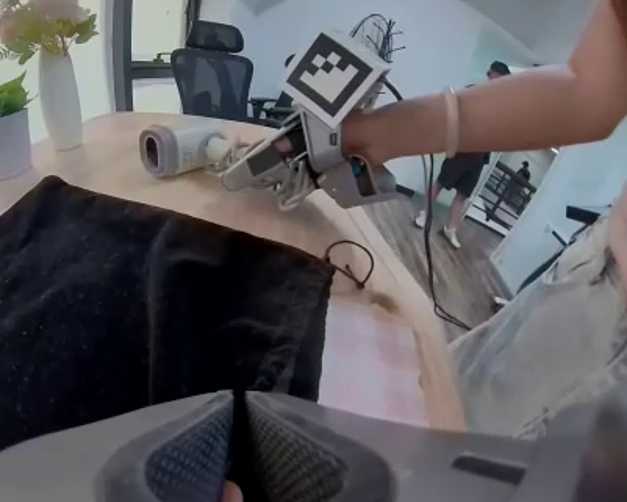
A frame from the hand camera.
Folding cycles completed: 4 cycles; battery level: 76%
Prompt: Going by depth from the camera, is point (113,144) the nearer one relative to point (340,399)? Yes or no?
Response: No

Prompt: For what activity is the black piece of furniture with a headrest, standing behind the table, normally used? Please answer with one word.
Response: Sitting

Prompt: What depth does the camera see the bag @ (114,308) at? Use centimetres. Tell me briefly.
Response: Seen from the camera, the bag @ (114,308) lies at a depth of 11.5 cm.

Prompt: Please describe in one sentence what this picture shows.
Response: A wide-angle view shows a table with a dark cloth item and a pale handheld device on it, while a person's arm reaches in from the right with a gripper device bearing a black-and-white marker.

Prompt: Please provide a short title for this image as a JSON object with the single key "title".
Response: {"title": "Tabletop Workspace Seen from a Gripper Camera"}

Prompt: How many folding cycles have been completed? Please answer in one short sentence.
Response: 4 cycles have been completed.

